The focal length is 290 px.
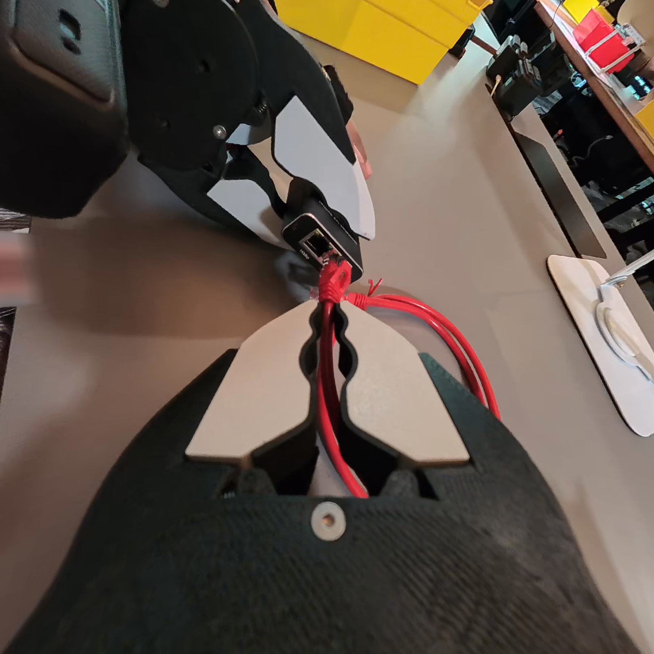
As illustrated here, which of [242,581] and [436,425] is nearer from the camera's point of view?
[242,581]

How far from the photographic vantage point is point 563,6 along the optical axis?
5.643 ft

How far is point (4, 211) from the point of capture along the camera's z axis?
0.709 ft

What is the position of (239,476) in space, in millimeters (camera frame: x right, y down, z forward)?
(-19, 32, 63)

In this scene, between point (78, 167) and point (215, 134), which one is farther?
point (215, 134)

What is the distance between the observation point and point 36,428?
12.0 cm

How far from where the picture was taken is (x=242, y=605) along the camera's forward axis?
4.2 cm

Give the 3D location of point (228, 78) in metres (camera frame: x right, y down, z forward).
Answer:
(-0.040, -0.101, 0.116)

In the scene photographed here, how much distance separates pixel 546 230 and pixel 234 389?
0.494 meters

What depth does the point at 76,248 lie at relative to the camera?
5.83 inches

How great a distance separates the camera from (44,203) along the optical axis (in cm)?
7.2

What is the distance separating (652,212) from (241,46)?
251.6cm

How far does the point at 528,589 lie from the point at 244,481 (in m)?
0.050

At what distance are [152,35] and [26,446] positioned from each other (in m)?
0.163

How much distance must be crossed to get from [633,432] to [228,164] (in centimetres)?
45.8

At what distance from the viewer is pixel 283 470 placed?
0.073m

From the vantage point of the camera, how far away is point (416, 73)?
38.2 cm

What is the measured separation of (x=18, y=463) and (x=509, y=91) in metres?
0.749

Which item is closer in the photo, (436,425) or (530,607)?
(530,607)

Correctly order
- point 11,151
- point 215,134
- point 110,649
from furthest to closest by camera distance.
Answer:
point 215,134
point 11,151
point 110,649

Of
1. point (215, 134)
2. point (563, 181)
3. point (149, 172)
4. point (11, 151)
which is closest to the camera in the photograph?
point (11, 151)

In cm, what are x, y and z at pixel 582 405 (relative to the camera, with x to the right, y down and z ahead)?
(25.5, 7.8, 29.0)

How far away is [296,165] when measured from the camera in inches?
5.74
